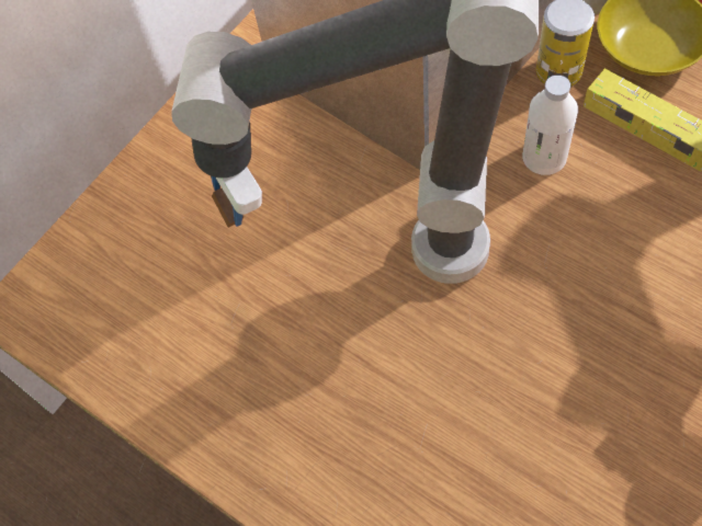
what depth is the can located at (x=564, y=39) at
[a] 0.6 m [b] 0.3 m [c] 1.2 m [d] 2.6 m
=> [c] 1.2 m
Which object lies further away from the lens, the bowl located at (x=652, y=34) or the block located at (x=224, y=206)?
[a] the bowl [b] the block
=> [a] the bowl
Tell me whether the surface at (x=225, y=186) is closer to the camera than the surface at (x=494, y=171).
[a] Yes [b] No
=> [a] Yes
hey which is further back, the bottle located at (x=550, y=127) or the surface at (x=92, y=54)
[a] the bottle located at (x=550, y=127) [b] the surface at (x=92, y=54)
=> [b] the surface at (x=92, y=54)
